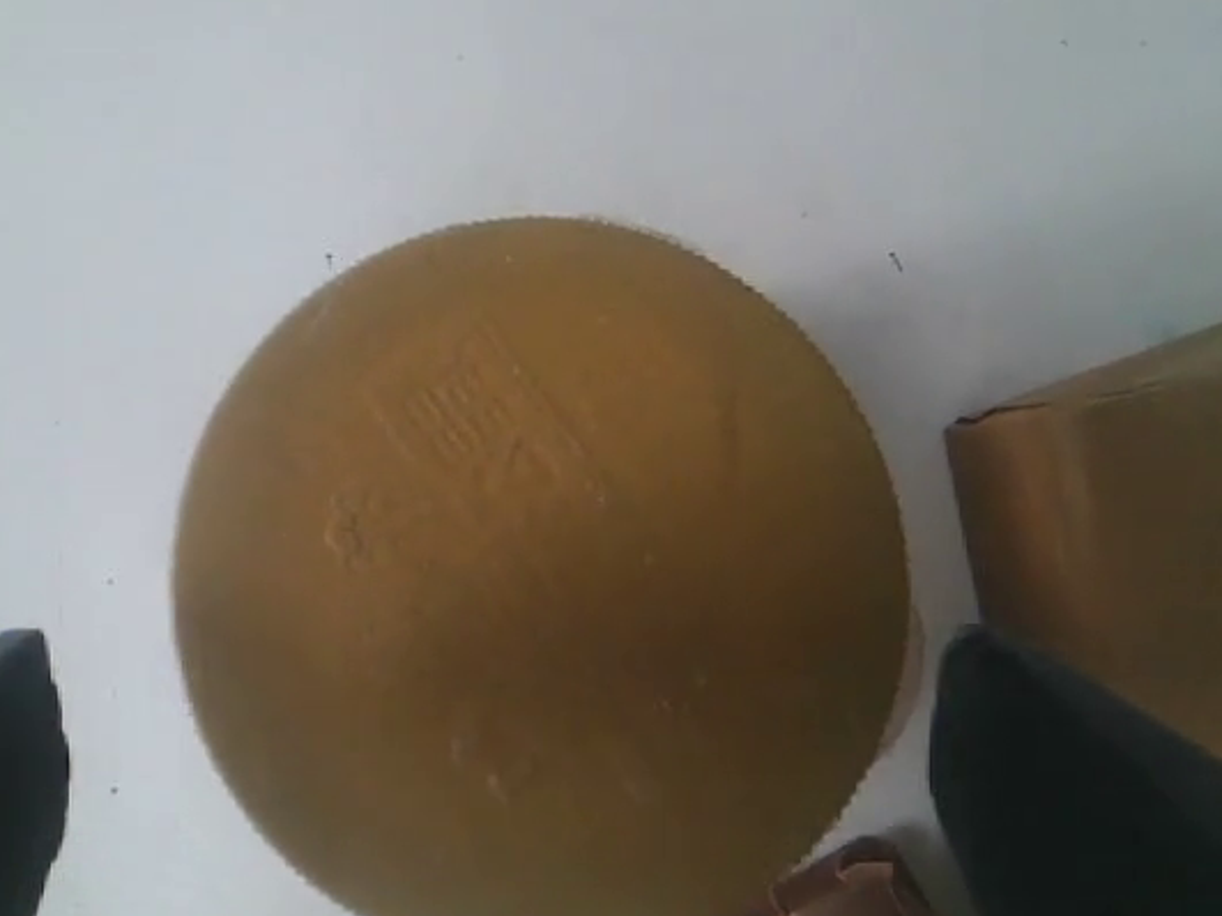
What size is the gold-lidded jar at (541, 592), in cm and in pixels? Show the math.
True size ≈ 9.1 cm
Edge pixels: (305, 302), (773, 877)
Size in the image = sqrt((773 - 305)^2 + (877 - 302)^2) = 741 px
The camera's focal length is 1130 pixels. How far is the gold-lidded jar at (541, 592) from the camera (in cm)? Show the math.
Depth = focal length * true size / size in the image = 1130 * 9.1 / 741 = 13.9 cm
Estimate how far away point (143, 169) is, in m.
0.324
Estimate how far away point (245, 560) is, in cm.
14.3
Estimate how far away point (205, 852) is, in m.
0.296
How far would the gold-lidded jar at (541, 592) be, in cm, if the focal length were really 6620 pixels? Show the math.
Depth = focal length * true size / size in the image = 6620 * 9.1 / 741 = 81.3 cm
